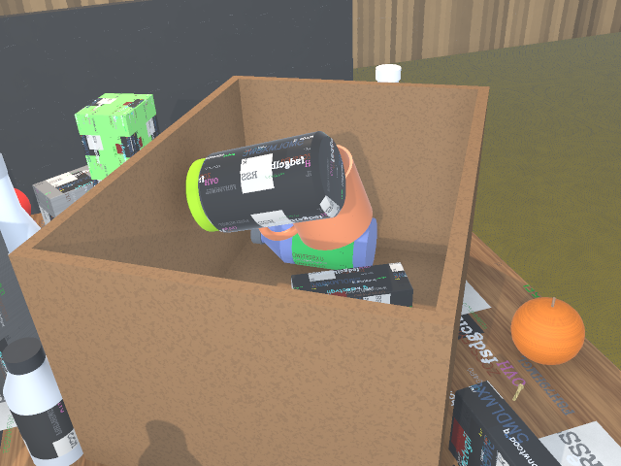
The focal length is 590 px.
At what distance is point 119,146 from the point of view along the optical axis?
0.666 metres

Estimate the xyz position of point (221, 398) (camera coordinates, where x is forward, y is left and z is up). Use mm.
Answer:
(418, 63, -117)

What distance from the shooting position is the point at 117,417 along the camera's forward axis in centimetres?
47.1

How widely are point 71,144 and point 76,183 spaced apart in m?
0.276

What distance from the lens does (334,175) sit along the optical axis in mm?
566

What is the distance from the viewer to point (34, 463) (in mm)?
519

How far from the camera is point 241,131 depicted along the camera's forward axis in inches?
29.16

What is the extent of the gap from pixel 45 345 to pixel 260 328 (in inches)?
7.52

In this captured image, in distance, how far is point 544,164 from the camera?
2492mm

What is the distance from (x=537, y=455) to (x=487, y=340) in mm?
212

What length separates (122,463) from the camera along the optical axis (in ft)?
1.660

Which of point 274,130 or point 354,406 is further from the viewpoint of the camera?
point 274,130

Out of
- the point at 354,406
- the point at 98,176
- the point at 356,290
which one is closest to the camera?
the point at 354,406

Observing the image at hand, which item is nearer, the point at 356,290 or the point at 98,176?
the point at 356,290

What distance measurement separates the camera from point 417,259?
0.755m

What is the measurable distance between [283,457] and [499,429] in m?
0.161

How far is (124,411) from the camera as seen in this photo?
463 millimetres

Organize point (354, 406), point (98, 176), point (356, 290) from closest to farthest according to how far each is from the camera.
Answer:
point (354, 406), point (356, 290), point (98, 176)

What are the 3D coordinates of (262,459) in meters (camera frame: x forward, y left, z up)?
(0.442, 0.036, -0.169)

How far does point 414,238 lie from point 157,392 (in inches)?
16.60

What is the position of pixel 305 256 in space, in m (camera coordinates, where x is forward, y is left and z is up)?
(0.718, 0.007, -0.029)

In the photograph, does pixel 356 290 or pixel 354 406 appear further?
pixel 356 290

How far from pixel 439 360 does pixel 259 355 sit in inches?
4.50
